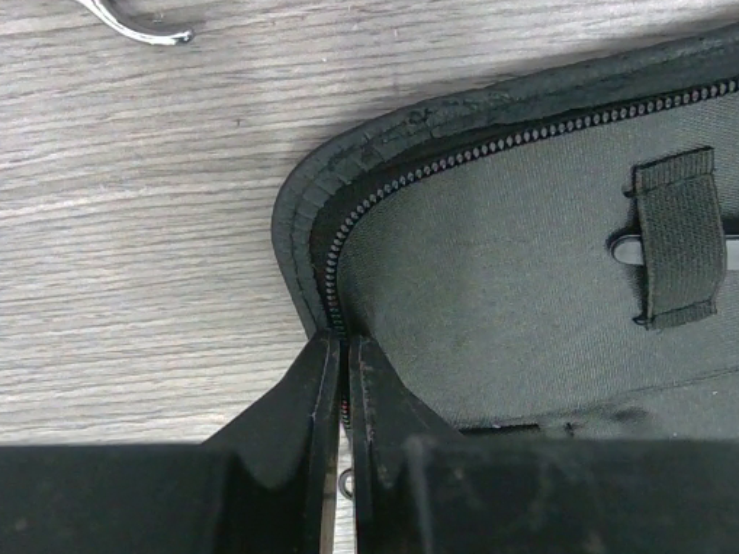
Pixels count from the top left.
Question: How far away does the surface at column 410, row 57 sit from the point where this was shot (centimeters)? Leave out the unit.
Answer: 12

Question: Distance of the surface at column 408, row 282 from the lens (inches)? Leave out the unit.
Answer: 6

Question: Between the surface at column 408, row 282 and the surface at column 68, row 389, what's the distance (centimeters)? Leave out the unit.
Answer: 9

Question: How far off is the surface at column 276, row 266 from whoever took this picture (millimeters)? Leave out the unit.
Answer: 144

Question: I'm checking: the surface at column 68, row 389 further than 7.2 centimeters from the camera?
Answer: Yes.

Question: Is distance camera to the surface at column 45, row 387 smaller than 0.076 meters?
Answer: No.

